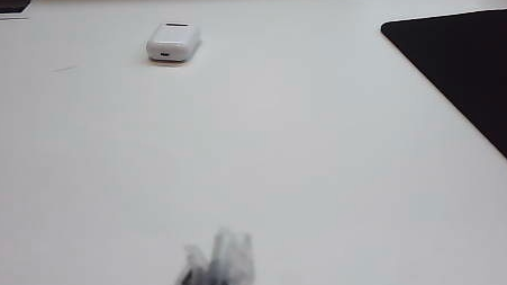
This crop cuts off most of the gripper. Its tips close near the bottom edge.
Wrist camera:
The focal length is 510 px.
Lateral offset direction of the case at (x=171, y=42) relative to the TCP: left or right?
left
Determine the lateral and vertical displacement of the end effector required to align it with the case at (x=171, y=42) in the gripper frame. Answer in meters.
0.075 left, then 0.139 down
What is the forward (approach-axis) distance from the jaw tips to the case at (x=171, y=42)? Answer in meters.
0.354
